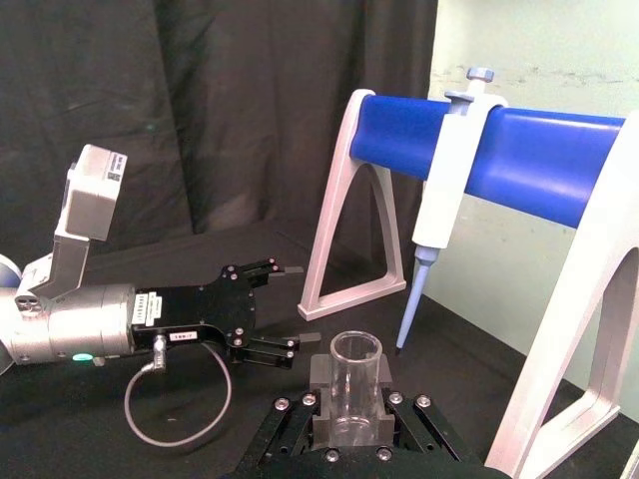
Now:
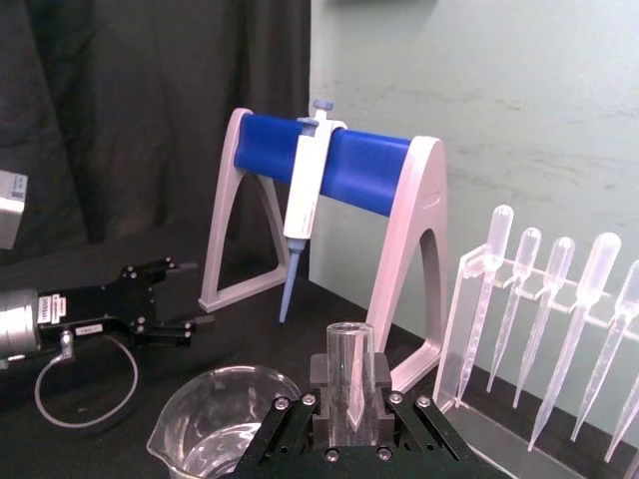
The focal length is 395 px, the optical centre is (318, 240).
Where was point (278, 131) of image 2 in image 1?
[406, 114]
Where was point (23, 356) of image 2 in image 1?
[118, 356]
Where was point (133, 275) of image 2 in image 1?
[233, 277]
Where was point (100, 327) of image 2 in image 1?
[195, 335]
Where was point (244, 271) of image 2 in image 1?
[348, 277]
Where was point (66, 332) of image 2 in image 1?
[159, 337]
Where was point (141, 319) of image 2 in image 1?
[239, 331]
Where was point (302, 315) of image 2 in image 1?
[415, 336]
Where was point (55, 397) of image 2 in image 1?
[146, 401]
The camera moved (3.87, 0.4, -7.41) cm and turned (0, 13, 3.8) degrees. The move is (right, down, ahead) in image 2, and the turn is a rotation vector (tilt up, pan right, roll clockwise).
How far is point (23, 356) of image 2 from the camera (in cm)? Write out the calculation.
In image 1: (118, 356)
Lens distortion: small
Without the rotation = (118, 356) rotated by (0, -13, -3.8) degrees = (-1, 393)
Shift in y = 393 − 356 = 37 px
Pixels from centre = 393 − 240 = 153 px
Depth = (focal length × move down − pixels from centre × move ahead) / shift = (395 × 0.4 − 153 × (-7.41)) / 37 = (158 − (-1133.73)) / 37 = 1291.73 / 37 = 34.9 cm
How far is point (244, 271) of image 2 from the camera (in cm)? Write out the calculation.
In image 1: (348, 277)
Lens distortion: small
Without the rotation = (348, 277) rotated by (0, -13, -3.8) degrees = (260, 278)
Shift in x = 260 − 244 = 16 px
Pixels from centre = 260 − 318 = -58 px
Depth = (focal length × move right − pixels from centre × move ahead) / shift = (395 × 3.87 − (-58) × (-7.41)) / 16 = (1528.65 − 429.78) / 16 = 1098.87 / 16 = 68.7 cm
